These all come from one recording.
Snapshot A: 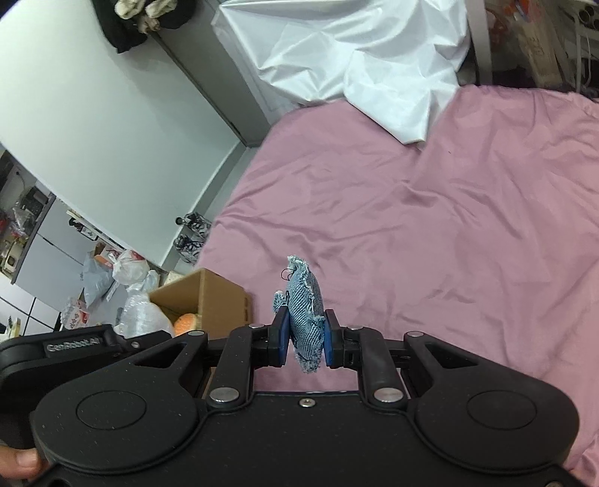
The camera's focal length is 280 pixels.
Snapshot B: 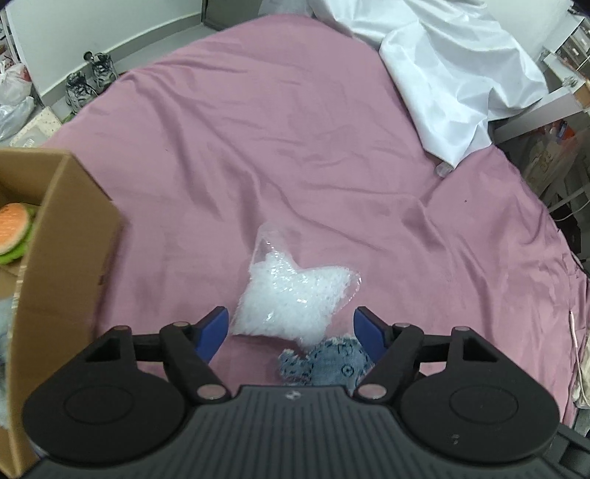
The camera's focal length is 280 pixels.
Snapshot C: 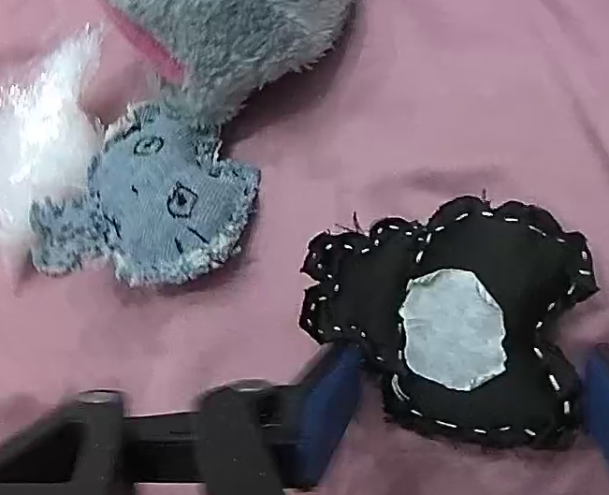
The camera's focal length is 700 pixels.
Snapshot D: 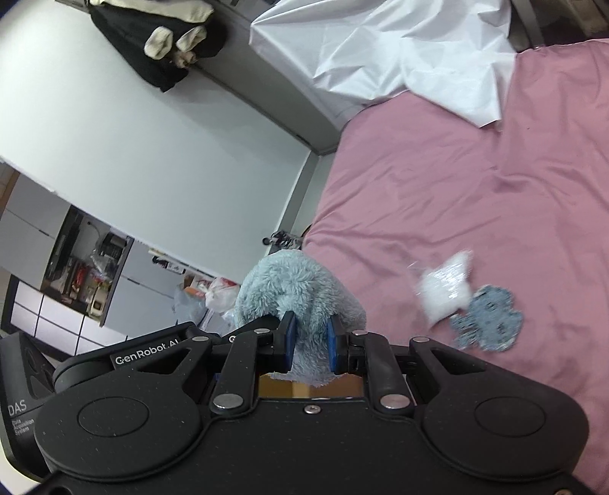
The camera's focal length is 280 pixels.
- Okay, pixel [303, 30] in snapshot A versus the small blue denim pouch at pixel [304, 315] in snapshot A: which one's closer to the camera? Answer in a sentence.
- Pixel [303, 30] in snapshot A and the small blue denim pouch at pixel [304, 315] in snapshot A differ in depth, and the closer of them is the small blue denim pouch at pixel [304, 315] in snapshot A.
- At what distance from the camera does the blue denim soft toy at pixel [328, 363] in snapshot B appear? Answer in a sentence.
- The blue denim soft toy at pixel [328, 363] in snapshot B has a depth from the camera of 16.8 cm.
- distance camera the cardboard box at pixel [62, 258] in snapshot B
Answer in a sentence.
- The camera is separated from the cardboard box at pixel [62, 258] in snapshot B by 11.6 cm.
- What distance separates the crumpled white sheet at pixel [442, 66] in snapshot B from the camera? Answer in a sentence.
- The camera depth at the crumpled white sheet at pixel [442, 66] in snapshot B is 38.2 cm.
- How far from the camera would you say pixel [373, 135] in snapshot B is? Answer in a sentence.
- The camera depth at pixel [373, 135] in snapshot B is 28.2 cm.
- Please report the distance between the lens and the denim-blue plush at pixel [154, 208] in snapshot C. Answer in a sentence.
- The denim-blue plush at pixel [154, 208] in snapshot C has a depth from the camera of 19.8 cm.
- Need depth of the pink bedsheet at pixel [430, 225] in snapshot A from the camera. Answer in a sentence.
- The range from the camera to the pink bedsheet at pixel [430, 225] in snapshot A is 31.0 cm.
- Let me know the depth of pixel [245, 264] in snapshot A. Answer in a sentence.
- The camera depth at pixel [245, 264] in snapshot A is 43.7 cm.
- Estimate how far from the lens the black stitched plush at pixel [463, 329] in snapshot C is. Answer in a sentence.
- Measured from the camera, the black stitched plush at pixel [463, 329] in snapshot C is 12.8 cm away.
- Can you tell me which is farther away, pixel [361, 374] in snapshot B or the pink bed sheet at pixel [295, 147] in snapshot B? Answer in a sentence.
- Depth comparison of pixel [361, 374] in snapshot B and the pink bed sheet at pixel [295, 147] in snapshot B: the farther is the pink bed sheet at pixel [295, 147] in snapshot B.
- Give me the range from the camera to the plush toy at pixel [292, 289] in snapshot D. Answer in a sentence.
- The estimated depth of the plush toy at pixel [292, 289] in snapshot D from the camera is 14.3 cm.
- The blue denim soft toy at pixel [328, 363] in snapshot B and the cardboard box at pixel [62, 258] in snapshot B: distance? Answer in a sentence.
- The 3D distance between the blue denim soft toy at pixel [328, 363] in snapshot B and the cardboard box at pixel [62, 258] in snapshot B comes to 17.6 cm.
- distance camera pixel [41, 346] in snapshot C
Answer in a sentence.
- The camera is separated from pixel [41, 346] in snapshot C by 23.0 cm.
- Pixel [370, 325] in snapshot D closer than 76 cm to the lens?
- yep
